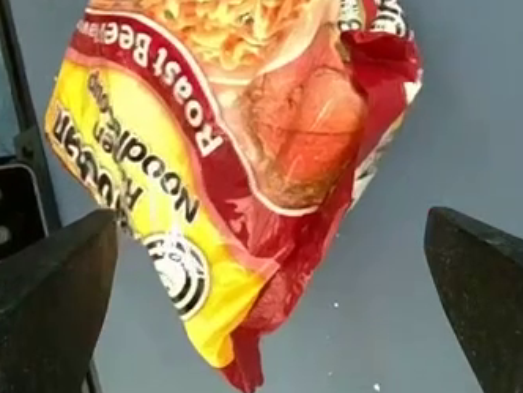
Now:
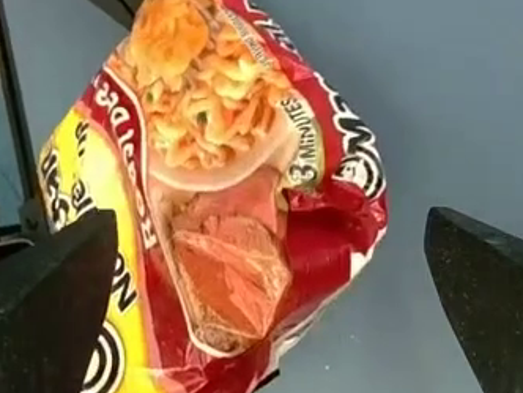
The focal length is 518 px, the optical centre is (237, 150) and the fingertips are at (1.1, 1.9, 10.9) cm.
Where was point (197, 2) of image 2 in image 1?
out of view
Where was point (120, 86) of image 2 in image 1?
[131, 17]
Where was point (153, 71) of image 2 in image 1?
out of view
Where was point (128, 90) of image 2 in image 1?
[143, 18]
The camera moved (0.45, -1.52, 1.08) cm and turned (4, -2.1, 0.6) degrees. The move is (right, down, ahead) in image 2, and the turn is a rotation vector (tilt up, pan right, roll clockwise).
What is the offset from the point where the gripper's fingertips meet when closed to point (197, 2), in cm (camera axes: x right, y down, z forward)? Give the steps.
In image 1: out of view, so can't triangulate
Estimated depth: about 13.9 cm
Right of the camera = (x - centre x) * depth / focal length = (197 - 237) * 13.9 / 518 = -1.1 cm
Down from the camera = (y - centre y) * depth / focal length = (2 - 150) * 13.9 / 518 = -4.0 cm
Offset = (right, down, depth) - fingertips = (-1.1, -4.0, 13.9) - (1.1, 1.9, 10.9) = (-2.2, -5.9, 3.0) cm
Would closing now pinch that exact spot? no
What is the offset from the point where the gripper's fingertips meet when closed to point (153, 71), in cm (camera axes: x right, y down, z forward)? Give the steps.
In image 1: out of view, so can't triangulate
Estimated depth: about 14.0 cm
Right of the camera = (x - centre x) * depth / focal length = (153 - 237) * 14.0 / 518 = -2.3 cm
Down from the camera = (y - centre y) * depth / focal length = (71 - 150) * 14.0 / 518 = -2.1 cm
Offset = (right, down, depth) - fingertips = (-2.3, -2.1, 14.0) - (1.1, 1.9, 10.9) = (-3.4, -4.0, 3.1) cm
Would closing now pinch that exact spot? no
